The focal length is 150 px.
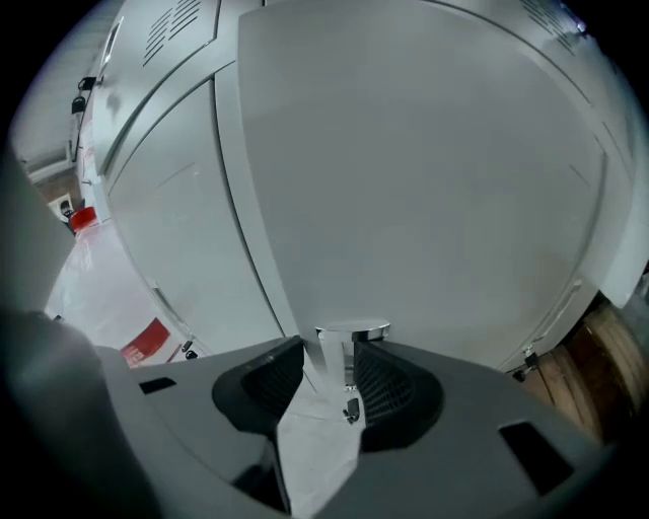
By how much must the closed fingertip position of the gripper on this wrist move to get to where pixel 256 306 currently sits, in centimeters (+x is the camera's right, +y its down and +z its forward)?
(-6.2, -0.7, 3.3)

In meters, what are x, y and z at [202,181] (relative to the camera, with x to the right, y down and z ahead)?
(-0.091, -0.058, 0.087)

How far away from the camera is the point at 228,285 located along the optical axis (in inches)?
5.23

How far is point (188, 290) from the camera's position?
152mm

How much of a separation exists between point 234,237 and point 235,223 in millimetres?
12

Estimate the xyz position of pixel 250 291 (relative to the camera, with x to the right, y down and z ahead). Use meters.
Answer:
(-0.069, 0.029, 0.131)

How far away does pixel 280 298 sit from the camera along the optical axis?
0.411ft

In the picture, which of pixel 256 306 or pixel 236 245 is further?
pixel 256 306

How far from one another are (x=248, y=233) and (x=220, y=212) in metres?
0.028

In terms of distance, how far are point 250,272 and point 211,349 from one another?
243mm

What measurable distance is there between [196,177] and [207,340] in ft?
0.847

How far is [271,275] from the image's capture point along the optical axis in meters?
0.115

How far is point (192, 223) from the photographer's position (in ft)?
0.346

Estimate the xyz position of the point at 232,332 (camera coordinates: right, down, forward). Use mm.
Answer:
(-125, 98, 175)

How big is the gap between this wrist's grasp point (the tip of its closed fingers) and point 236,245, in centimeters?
9.0

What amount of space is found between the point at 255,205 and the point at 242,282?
7.3 cm

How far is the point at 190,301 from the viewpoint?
0.534 feet

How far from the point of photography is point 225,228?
0.338 feet

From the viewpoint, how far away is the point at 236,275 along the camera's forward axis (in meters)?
0.124

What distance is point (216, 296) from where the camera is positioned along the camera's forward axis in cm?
14.5

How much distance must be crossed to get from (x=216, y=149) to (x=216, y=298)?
0.477ft
